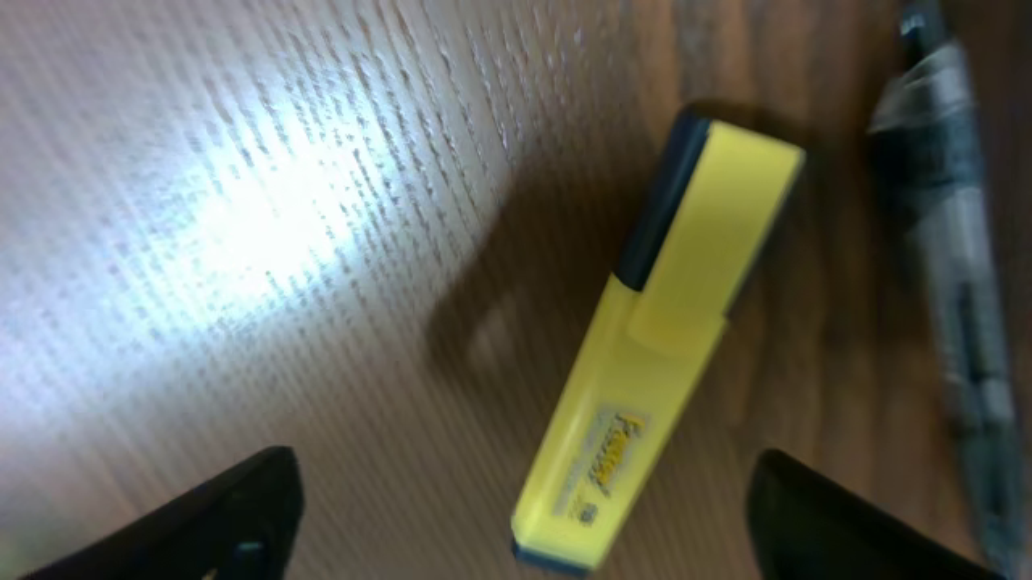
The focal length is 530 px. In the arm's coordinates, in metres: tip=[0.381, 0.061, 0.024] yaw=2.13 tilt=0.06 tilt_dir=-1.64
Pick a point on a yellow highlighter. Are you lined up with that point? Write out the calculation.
Yellow highlighter: at (649, 358)
Where the gripper would land: (522, 374)
Offset right in the image ~ 0.026 m
Offset up in the image ~ 0.015 m
Image right, in the arm's axes = (cos(yaw), sin(yaw)) = (cos(2.13), sin(2.13)) = (-0.531, 0.848)
Image up, in the arm's axes = (-sin(yaw), cos(yaw)) = (-0.848, -0.531)
Move = offset right * image right + offset up * image up = 0.026 * (-0.531, 0.848) + 0.015 * (-0.848, -0.531) = (-0.027, 0.014) m
Goal = tip + move = (0.381, 0.061) + (-0.027, 0.014) = (0.354, 0.075) m
Length of the move = sqrt((-0.027)**2 + 0.014**2) = 0.030 m
Lined up (within 0.02 m)? 0.030 >= 0.02, so no
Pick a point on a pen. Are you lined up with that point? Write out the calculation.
Pen: at (952, 306)
Where the gripper would land: (522, 374)
Offset right in the image ~ 0.084 m
Offset up in the image ~ 0.027 m
Image right, in the arm's axes = (cos(yaw), sin(yaw)) = (cos(2.13), sin(2.13)) = (-0.531, 0.848)
Image up, in the arm's axes = (-sin(yaw), cos(yaw)) = (-0.848, -0.531)
Move = offset right * image right + offset up * image up = 0.084 * (-0.531, 0.848) + 0.027 * (-0.848, -0.531) = (-0.068, 0.057) m
Goal = tip + move = (0.381, 0.061) + (-0.068, 0.057) = (0.313, 0.118) m
Length of the move = sqrt((-0.068)**2 + 0.057**2) = 0.089 m
Lined up (within 0.02 m)? 0.089 >= 0.02, so no
